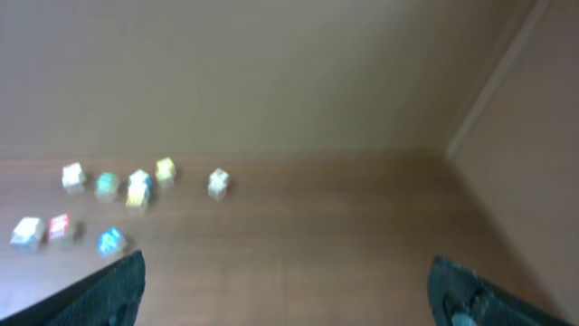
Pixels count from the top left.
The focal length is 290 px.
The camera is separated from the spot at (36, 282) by 47.8 cm.
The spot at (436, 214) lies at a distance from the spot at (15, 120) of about 91.3 cm.
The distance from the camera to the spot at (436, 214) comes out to 64.7 cm.
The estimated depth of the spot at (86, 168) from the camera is 66.0 cm.
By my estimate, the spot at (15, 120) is 59.9 cm from the camera.
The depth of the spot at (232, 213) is 60.6 cm.
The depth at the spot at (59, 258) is 50.9 cm.
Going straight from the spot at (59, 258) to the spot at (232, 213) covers 30.9 cm.
